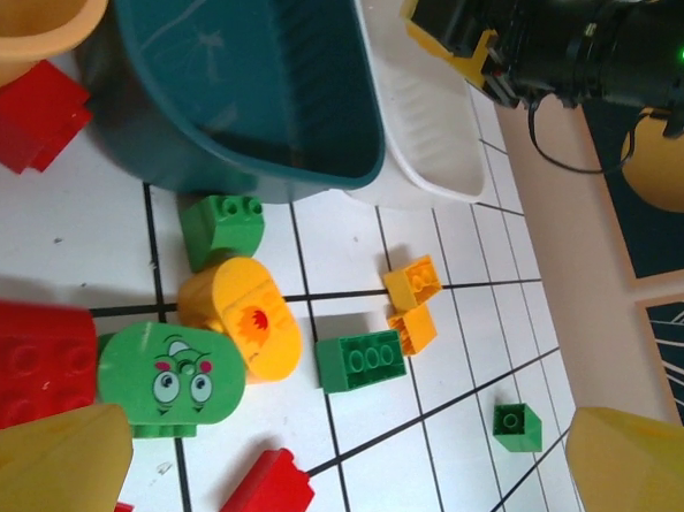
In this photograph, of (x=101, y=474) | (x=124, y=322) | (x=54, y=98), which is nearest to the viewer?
(x=101, y=474)

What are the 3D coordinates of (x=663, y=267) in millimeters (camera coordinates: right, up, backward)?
(443, -16, -621)

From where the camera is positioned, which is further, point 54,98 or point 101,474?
point 54,98

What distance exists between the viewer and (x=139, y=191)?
8.72 inches

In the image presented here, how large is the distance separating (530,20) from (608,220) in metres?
0.47

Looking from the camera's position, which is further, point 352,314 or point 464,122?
point 464,122

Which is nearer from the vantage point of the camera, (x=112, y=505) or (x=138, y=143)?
(x=112, y=505)

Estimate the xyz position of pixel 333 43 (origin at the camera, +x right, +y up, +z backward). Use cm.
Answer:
(-0.6, 14.3, -30.5)

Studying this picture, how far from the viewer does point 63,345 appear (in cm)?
14.9

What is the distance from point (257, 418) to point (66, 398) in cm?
11.0

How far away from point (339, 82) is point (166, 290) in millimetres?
176

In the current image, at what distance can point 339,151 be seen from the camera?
0.970 feet

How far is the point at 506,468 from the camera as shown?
42.8 centimetres

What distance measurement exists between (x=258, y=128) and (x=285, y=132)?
23mm

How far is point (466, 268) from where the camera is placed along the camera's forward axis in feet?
1.58

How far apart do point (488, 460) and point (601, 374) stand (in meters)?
0.35

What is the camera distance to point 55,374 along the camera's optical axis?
145 millimetres

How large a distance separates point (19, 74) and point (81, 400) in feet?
0.38

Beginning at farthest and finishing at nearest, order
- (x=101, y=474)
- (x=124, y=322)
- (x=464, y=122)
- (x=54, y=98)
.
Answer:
(x=464, y=122)
(x=124, y=322)
(x=54, y=98)
(x=101, y=474)

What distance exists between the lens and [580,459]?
0.292 ft

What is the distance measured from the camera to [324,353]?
0.28 metres

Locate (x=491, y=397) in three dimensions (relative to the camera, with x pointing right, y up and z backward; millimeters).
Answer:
(147, -139, -444)

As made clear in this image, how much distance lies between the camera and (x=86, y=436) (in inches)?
3.11
